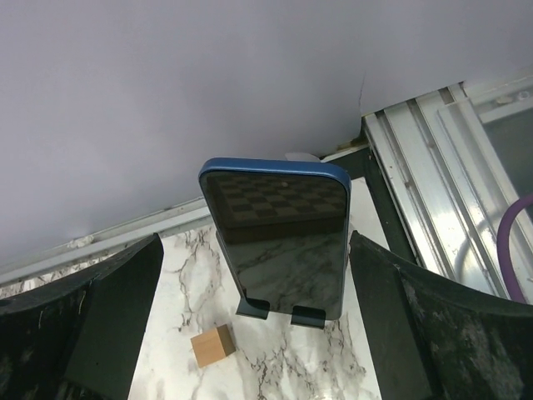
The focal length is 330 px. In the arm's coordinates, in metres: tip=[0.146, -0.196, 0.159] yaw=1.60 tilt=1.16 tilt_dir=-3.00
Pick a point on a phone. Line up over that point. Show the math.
Phone: at (282, 208)
Spot straight below the gripper: (274, 254)
Gap right in the image ≈ 0.013 m
Gap up in the image ≈ 0.018 m
Image right, in the arm's axes = (cos(yaw), sin(yaw)) = (cos(1.60), sin(1.60)) = (-0.029, 1.000)
Image up, in the arm's axes = (-sin(yaw), cos(yaw)) = (-1.000, -0.029)
Move = gap right × image right + gap up × image up = 0.013 × (-0.029, 1.000) + 0.018 × (-1.000, -0.029) = (-0.018, 0.012) m
New position = tip + move = (0.146, -0.196) + (-0.018, 0.012) = (0.128, -0.184) m
Distance to move = √((-0.018)² + 0.012²) = 0.022 m
Lined up to begin with (within 0.02 m)? 0.022 ≥ 0.02, so no
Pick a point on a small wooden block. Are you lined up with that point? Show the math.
Small wooden block: at (212, 347)
Spot straight below the gripper: (274, 254)
Gap right in the image ≈ -0.074 m
Gap up in the image ≈ -0.063 m
Image right, in the arm's axes = (cos(yaw), sin(yaw)) = (cos(1.60), sin(1.60)) = (-0.029, 1.000)
Image up, in the arm's axes = (-sin(yaw), cos(yaw)) = (-1.000, -0.029)
Move = gap right × image right + gap up × image up = -0.074 × (-0.029, 1.000) + (-0.063) × (-1.000, -0.029) = (0.065, -0.072) m
New position = tip + move = (0.146, -0.196) + (0.065, -0.072) = (0.211, -0.268) m
Distance to move = √(0.065² + (-0.072)²) = 0.097 m
Lined up (within 0.02 m)? 0.097 ≥ 0.02, so no
